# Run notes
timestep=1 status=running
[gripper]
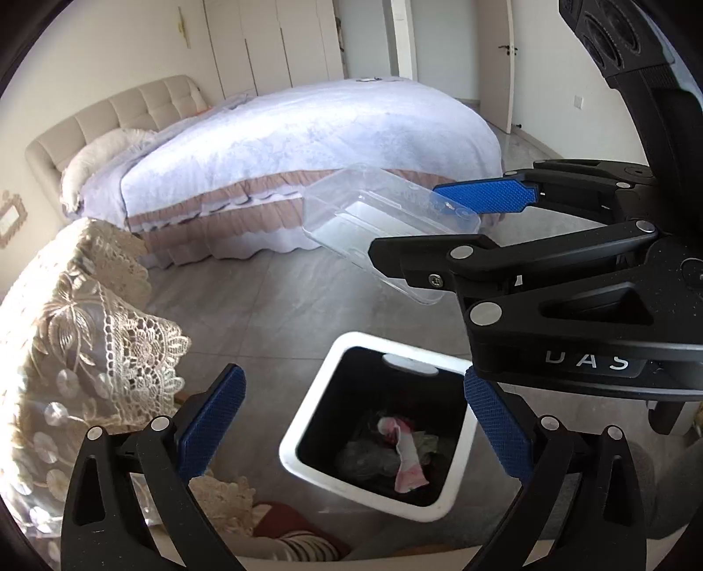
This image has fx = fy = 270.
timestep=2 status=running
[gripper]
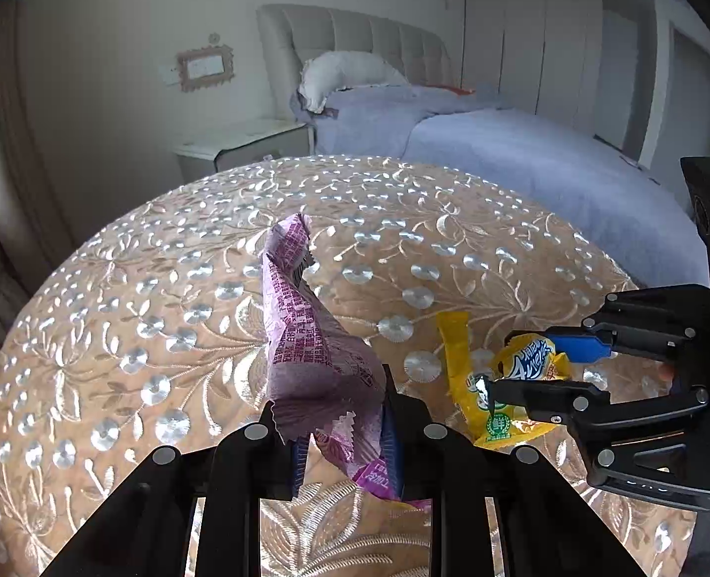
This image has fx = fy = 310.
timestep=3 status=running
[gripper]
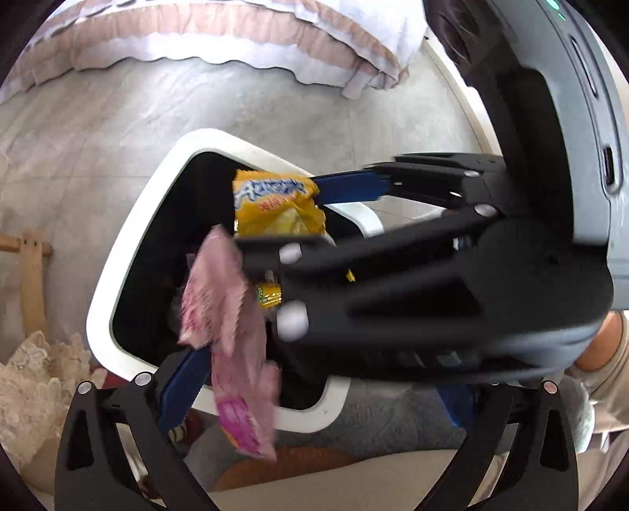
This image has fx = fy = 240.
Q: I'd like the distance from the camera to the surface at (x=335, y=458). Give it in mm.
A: It's roughly 167mm from the lens.
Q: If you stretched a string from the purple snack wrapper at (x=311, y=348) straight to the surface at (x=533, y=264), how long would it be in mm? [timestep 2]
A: Approximately 274mm.
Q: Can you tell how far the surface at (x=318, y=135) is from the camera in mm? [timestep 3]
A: Its depth is about 589mm.
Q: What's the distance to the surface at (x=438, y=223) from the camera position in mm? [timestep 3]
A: It's about 67mm away.
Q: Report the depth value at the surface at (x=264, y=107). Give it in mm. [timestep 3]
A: I'd estimate 534mm.
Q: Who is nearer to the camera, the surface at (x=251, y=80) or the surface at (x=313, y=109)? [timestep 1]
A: It looks like the surface at (x=313, y=109) is nearer.
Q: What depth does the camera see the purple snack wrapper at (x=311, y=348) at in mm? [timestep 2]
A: Its depth is about 82mm.
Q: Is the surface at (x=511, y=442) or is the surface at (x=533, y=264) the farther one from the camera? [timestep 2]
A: The surface at (x=533, y=264) is further.
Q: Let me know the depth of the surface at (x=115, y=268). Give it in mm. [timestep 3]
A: That's 124mm.
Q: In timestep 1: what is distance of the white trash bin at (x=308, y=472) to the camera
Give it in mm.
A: The camera is 248mm from the white trash bin at (x=308, y=472).
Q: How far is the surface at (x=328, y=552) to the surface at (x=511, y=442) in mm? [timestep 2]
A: About 106mm apart.
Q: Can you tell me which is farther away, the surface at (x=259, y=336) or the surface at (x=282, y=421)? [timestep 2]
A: It's the surface at (x=259, y=336).
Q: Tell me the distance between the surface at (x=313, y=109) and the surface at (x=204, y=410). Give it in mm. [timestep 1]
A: ~791mm
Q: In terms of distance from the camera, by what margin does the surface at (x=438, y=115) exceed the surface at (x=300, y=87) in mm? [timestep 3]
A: The surface at (x=438, y=115) sits 392mm further back.
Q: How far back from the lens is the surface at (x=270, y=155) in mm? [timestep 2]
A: Roughly 1046mm from the viewpoint.
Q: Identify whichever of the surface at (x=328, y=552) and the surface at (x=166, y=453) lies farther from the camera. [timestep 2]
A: The farther one is the surface at (x=328, y=552).
